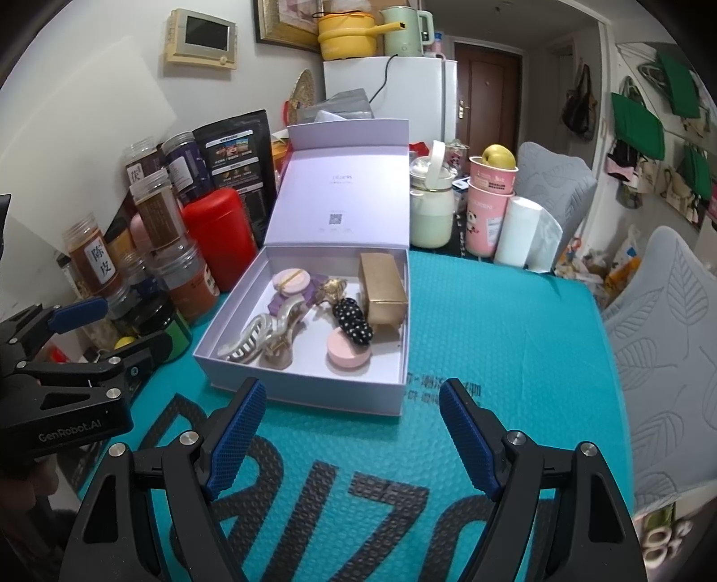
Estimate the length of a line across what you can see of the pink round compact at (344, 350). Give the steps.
True size ≈ 4.9 cm
Endpoints: (327, 339), (364, 363)
Size in the image = √((364 - 327)² + (363 - 339)²) = 44 px
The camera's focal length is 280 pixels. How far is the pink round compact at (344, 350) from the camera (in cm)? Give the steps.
Distance from the camera = focal length × true size / size in the image = 280 × 4.9 / 44 = 31.2 cm
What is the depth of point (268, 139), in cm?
40.8
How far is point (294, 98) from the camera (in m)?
0.54
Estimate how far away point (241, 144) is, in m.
0.40
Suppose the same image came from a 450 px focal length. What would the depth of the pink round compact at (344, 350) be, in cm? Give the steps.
Distance from the camera = focal length × true size / size in the image = 450 × 4.9 / 44 = 50.1 cm
